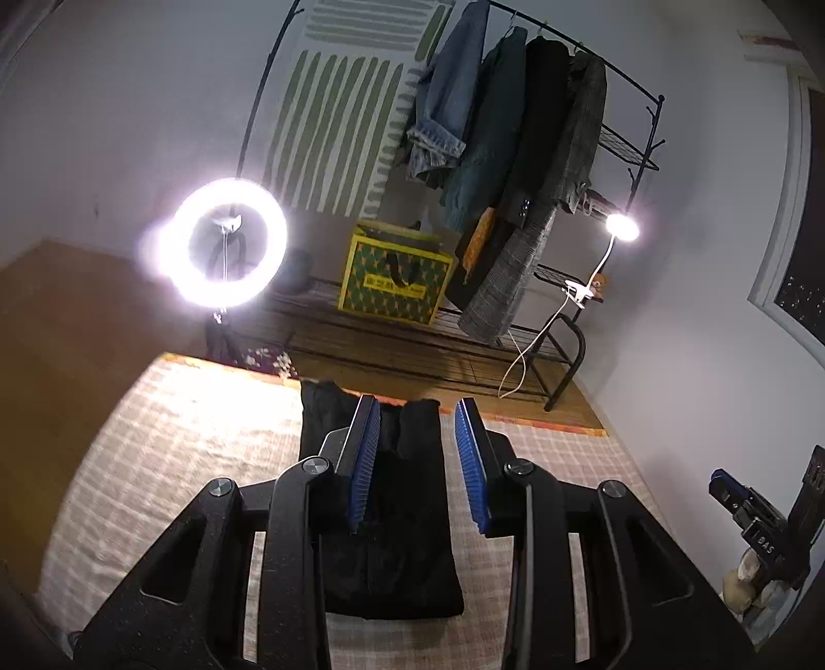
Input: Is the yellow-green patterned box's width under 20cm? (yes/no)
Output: no
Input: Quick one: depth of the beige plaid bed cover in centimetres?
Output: 44.6cm
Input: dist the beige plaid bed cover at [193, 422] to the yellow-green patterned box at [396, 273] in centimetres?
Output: 74.2cm
